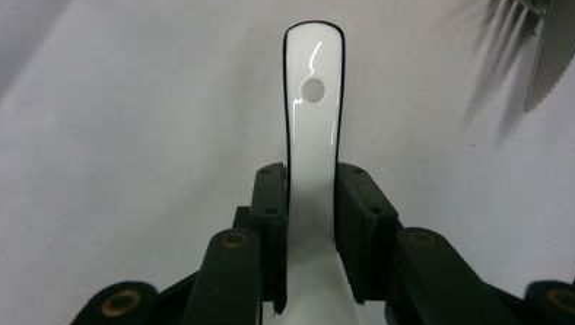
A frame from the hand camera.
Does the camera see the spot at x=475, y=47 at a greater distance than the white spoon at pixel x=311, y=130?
yes

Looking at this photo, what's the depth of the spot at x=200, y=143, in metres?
Its depth is about 0.129 metres.

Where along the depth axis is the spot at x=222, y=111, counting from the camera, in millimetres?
It's about 131 millimetres away.

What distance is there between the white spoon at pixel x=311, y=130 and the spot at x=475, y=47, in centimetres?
Roughly 10.3 centimetres.

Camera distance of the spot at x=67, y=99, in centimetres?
Depth: 12.6 centimetres.

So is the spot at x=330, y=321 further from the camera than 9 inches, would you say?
no

